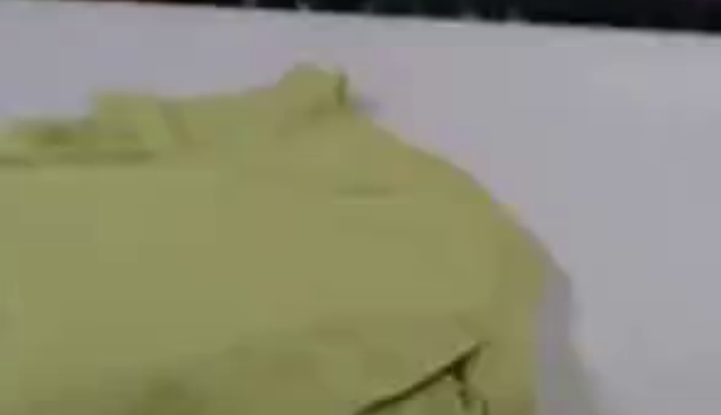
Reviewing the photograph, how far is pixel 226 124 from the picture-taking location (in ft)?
1.57

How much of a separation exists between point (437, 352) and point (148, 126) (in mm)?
236

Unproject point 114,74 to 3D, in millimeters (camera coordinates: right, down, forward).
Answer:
(-155, -82, 556)

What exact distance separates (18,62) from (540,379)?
42.1 cm

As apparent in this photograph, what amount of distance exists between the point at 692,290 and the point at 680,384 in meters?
0.07

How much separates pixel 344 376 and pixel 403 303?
0.180 feet

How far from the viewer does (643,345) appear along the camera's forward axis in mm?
321

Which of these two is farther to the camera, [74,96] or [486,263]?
[74,96]

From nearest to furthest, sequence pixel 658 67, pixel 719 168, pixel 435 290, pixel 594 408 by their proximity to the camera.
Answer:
pixel 594 408
pixel 435 290
pixel 719 168
pixel 658 67

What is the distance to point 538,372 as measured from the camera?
1.009 feet

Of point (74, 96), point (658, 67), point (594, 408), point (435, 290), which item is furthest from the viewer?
point (658, 67)

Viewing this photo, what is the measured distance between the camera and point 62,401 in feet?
0.95

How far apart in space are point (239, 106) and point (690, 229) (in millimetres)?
263

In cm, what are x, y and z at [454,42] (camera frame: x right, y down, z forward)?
(7.2, -12.0, 61.7)

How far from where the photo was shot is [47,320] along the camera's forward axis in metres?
0.33

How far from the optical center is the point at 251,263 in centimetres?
36.3

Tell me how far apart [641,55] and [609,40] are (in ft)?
0.10

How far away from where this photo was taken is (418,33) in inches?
24.99

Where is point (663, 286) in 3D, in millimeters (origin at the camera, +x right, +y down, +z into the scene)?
(139, 35, 358)

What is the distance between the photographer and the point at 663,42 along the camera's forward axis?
0.63 m

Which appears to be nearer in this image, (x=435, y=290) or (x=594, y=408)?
(x=594, y=408)

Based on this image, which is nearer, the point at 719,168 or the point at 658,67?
the point at 719,168

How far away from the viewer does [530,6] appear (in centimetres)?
131.2
